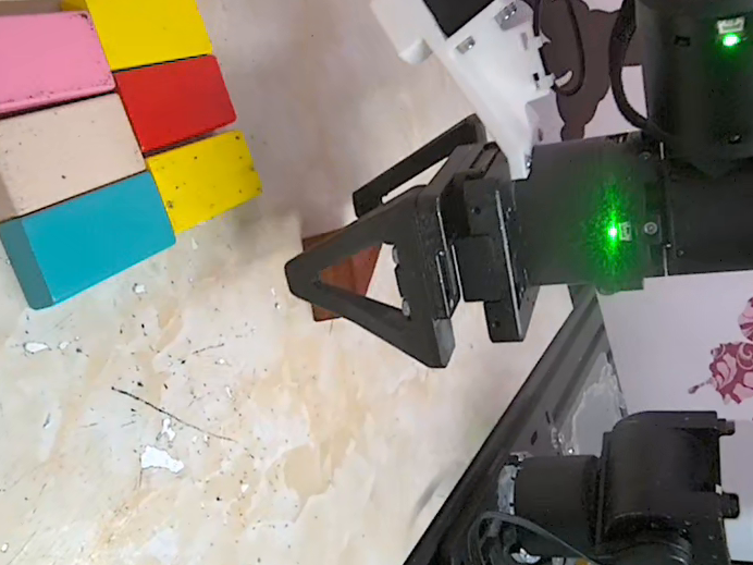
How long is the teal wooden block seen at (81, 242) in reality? 61 mm
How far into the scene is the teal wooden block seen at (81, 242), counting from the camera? 257 mm
